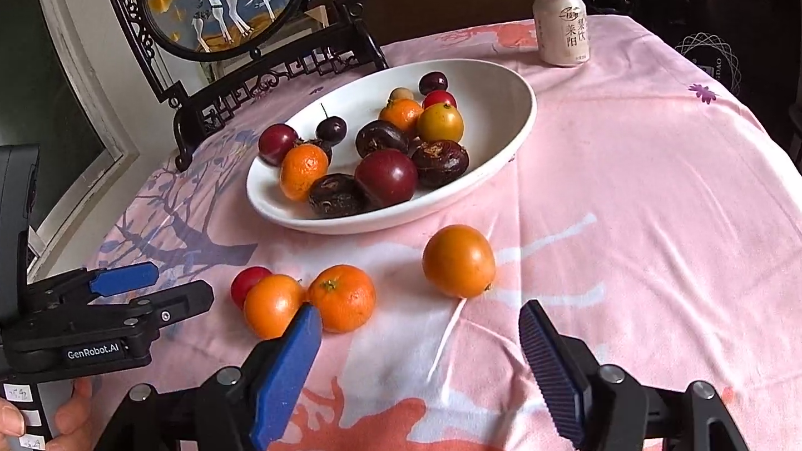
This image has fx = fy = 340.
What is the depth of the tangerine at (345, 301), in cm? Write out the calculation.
Actual size ≈ 3.5 cm
Edges: (327, 269), (360, 326)
Size in pixels = √((360 - 327)² + (326 - 269)²) = 66 px
Depth = focal length · actual size / size in pixels = 340 · 3.5 / 66 = 18.0 cm
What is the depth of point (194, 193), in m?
0.38
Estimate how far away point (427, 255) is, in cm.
17.3
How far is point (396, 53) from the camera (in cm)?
54.7
